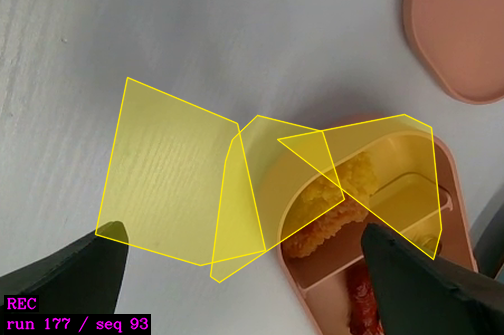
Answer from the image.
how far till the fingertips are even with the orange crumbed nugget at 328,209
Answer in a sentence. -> The axial distance from the jaws to the orange crumbed nugget at 328,209 is 0.046 meters.
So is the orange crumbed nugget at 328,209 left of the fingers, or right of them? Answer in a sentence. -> Horizontally, the orange crumbed nugget at 328,209 is offset from the gripper to the right.
